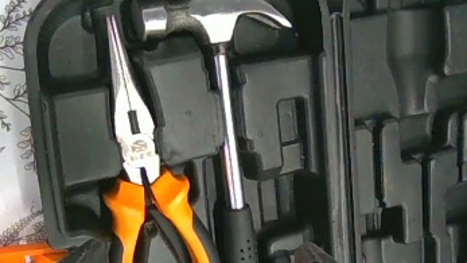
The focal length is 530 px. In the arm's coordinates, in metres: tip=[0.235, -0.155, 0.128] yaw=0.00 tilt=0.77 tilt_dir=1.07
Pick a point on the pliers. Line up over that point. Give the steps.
Pliers: at (125, 202)
Going straight down, the gripper lands at: (111, 183)
Gap right in the picture: about 0.005 m
Gap up in the picture: about -0.009 m
Picture right, in the arm's axes = (cos(yaw), sin(yaw)) = (cos(0.00), sin(0.00)) = (1.000, 0.000)
Picture up, in the arm's axes = (-sin(yaw), cos(yaw)) = (0.000, 1.000)
Move = gap right * picture right + gap up * picture up = 0.005 * (1.000, 0.000) + (-0.009) * (0.000, 1.000) = (0.005, -0.009) m
Target = tip + move = (0.235, -0.155) + (0.005, -0.009) = (0.240, -0.164) m
Length of the move = sqrt(0.005^2 + (-0.009)^2) = 0.010 m
Already lined up (within 0.02 m)? 0.010 < 0.02, so yes
